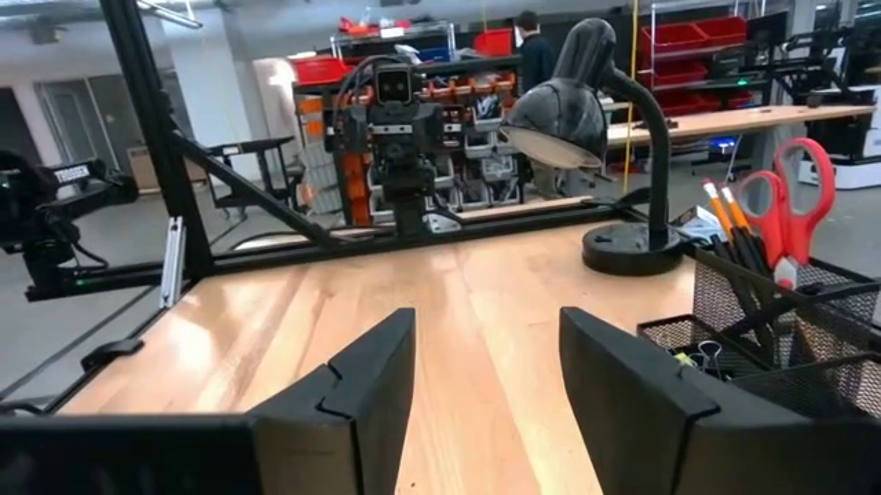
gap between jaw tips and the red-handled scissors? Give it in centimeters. Looks like 33.1cm.
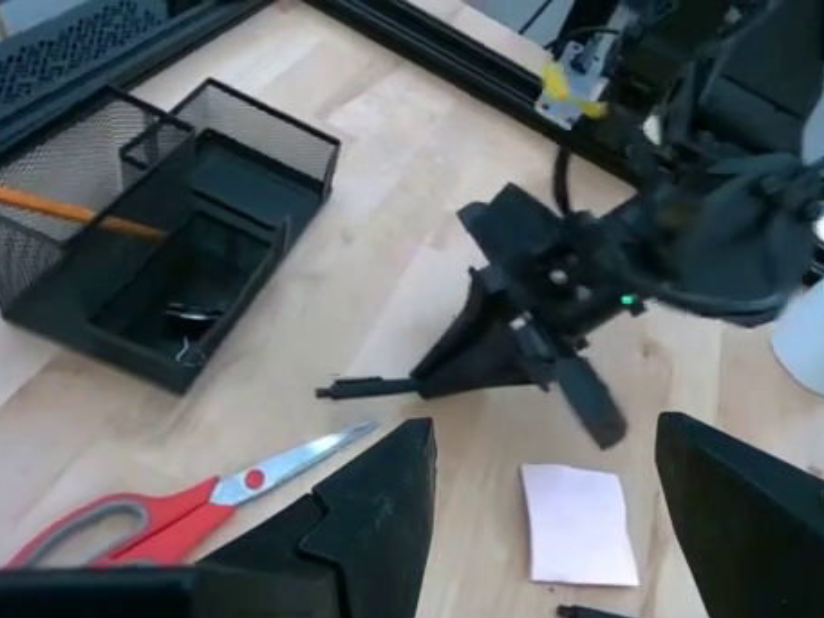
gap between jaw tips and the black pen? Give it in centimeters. Looks like 28.0cm.
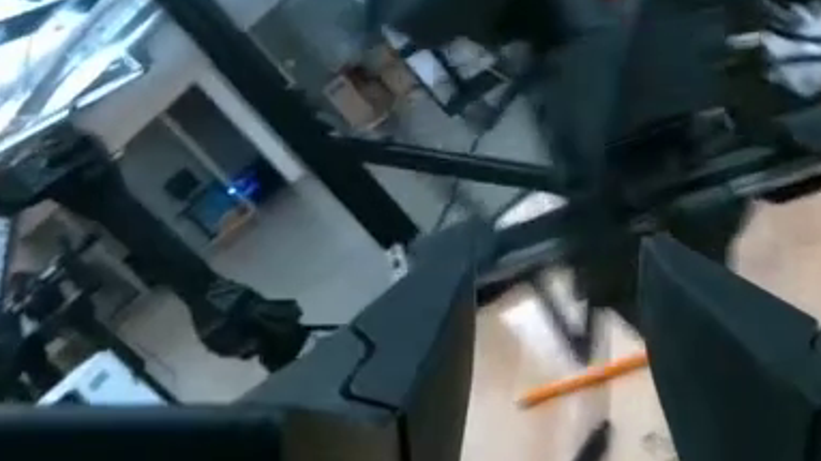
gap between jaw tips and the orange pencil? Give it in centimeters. Looks like 42.3cm.
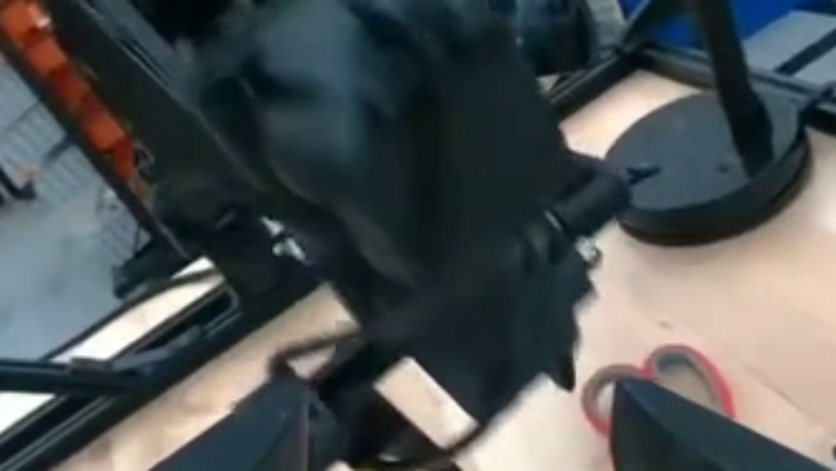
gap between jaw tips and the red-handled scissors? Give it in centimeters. Looks like 35.3cm.
